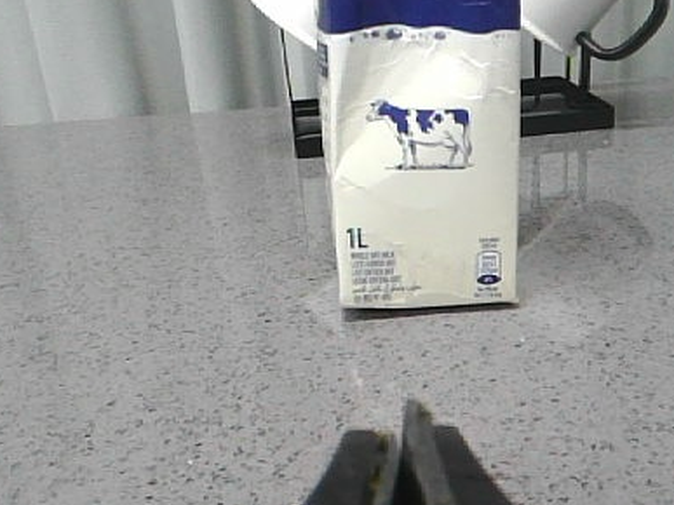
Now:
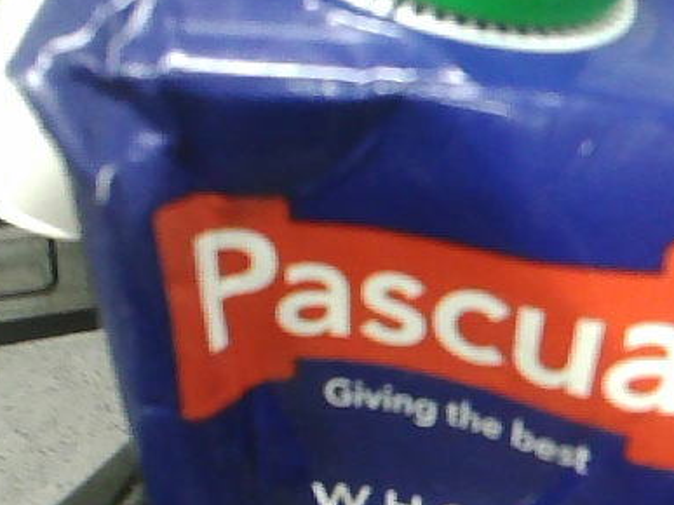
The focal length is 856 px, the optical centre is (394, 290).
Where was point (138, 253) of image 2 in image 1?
out of view
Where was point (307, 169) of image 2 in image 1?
out of view
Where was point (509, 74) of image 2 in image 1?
out of view
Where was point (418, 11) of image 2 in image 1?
out of view
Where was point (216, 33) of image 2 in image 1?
out of view
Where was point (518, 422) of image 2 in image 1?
out of view
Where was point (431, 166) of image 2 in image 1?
out of view
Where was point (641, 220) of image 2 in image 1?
out of view
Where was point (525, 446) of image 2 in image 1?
out of view
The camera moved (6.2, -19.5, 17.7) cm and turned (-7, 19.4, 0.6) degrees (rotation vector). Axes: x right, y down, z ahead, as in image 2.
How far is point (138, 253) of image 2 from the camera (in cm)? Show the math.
Same point in image 1: out of view, so can't triangulate
Estimated depth ~ 7.2 cm
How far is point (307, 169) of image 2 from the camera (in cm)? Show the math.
Same point in image 1: out of view, so can't triangulate
Estimated depth ~ 6.8 cm
